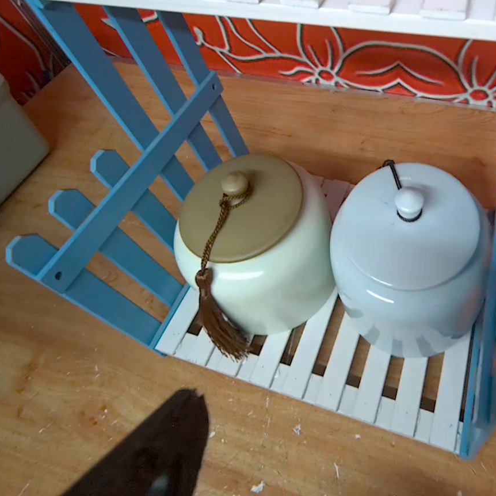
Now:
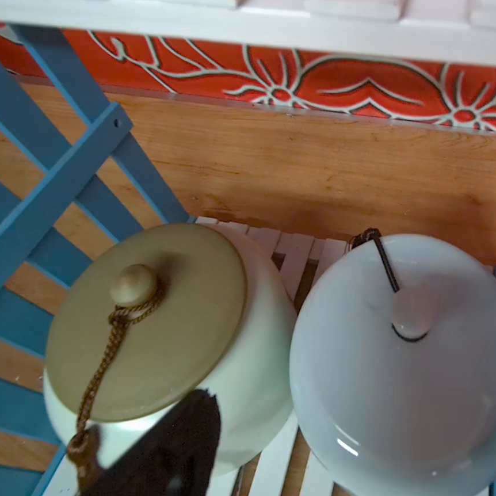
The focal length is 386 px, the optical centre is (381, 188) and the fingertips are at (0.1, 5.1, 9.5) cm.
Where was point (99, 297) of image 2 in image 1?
[210, 193]
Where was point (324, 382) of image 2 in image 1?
[352, 244]
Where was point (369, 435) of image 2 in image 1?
[379, 273]
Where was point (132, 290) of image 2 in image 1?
[234, 184]
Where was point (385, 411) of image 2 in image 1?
[390, 259]
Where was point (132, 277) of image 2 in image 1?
[234, 176]
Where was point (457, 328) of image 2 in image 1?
[439, 213]
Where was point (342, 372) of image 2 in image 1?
[364, 239]
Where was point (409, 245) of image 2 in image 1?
[413, 168]
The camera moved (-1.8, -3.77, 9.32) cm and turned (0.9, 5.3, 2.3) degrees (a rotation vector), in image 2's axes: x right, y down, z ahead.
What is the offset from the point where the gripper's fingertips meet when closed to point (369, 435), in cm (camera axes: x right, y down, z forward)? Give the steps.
Match in image 1: (379, 273)
Lens distortion: small
Corrected for the turn = (379, 273) rotated by (-0.9, -5.3, -2.3) degrees = (347, 281)
Parallax in y = 281 − 435 = -154 px
Pixels from centre = 281 − 188 = 93 px
Depth = (focal length × move down − pixels from centre × move ahead) / parallax = (386 × (-3.77) − 93 × 9.32) / (-154) = (-1455.22 − 866.76) / (-154) = -2321.98 / (-154) = 15.1 cm
Right of the camera ≈ -0.5 cm
Down from the camera ≈ 9.0 cm
From the fingertips = (right, down, depth) − fingertips = (-0.5, 9.0, 15.1) − (0.1, 5.1, 9.5) = (-0.6, 3.9, 5.6) cm
Between the fingers? no
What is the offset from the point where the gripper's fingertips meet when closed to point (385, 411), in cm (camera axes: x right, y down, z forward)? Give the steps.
Match in image 1: (390, 259)
Lens distortion: small
Corrected for the turn = (390, 259) rotated by (-0.9, -5.3, -2.3) degrees = (357, 266)
Parallax in y = 266 − 411 = -145 px
Pixels from centre = 266 − 188 = 78 px
Depth = (focal length × move down − pixels from centre × move ahead) / parallax = (386 × (-3.77) − 78 × 9.32) / (-145) = (-1455.22 − 726.96) / (-145) = -2182.18 / (-145) = 15.0 cm
Right of the camera ≈ 0.2 cm
Down from the camera ≈ 8.0 cm
From the fingertips = (right, down, depth) − fingertips = (0.2, 8.0, 15.0) − (0.1, 5.1, 9.5) = (0.1, 2.9, 5.5) cm
Between the fingers? no
